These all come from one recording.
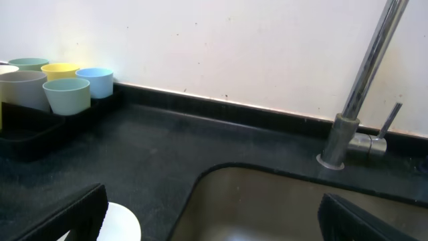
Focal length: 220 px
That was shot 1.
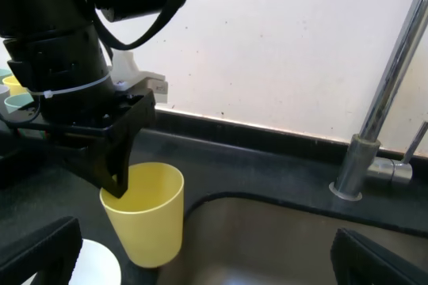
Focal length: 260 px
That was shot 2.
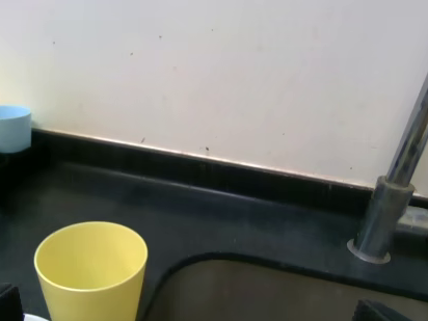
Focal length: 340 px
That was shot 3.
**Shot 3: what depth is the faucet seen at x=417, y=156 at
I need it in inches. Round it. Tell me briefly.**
About 14 inches from the camera.

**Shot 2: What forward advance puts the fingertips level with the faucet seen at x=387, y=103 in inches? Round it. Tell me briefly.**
Looks like 10 inches.

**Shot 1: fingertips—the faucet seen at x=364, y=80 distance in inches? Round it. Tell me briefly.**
14 inches.

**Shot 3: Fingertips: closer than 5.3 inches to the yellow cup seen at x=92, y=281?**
nope

